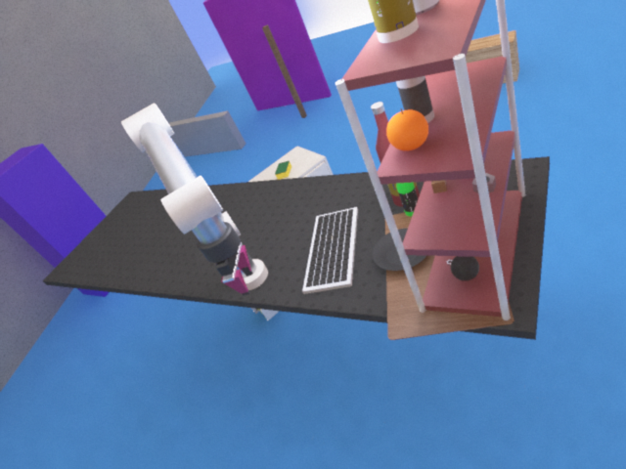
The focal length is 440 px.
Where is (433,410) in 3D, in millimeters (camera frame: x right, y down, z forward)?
(438, 640, 1589)

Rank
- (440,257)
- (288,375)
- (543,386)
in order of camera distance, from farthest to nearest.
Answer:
(288,375) → (543,386) → (440,257)

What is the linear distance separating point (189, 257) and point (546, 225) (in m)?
1.588

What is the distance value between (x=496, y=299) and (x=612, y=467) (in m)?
0.836

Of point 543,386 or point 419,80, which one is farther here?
point 543,386

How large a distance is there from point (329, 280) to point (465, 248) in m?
0.412

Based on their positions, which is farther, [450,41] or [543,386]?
[543,386]

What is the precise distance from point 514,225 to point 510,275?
0.498ft

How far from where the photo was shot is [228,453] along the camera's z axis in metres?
1.776

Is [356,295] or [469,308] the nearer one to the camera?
[469,308]

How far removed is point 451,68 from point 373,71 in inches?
4.28

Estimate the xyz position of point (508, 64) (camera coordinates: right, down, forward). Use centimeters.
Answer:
(39.3, -34.2, 88.3)

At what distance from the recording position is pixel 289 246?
1307mm

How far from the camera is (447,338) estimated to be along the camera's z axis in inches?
70.14

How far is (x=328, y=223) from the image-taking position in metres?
1.293

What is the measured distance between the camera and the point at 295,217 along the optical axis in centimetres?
140.6

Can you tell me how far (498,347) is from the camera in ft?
5.486

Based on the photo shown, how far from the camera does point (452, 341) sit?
5.786ft

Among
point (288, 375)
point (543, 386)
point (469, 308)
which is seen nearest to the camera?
point (469, 308)

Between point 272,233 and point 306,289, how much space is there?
1.073 feet

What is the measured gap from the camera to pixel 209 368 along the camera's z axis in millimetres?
2154

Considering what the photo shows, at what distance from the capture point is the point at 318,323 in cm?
210.0

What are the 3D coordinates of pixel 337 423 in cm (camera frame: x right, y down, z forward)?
(9.6, 73.1, 169.2)
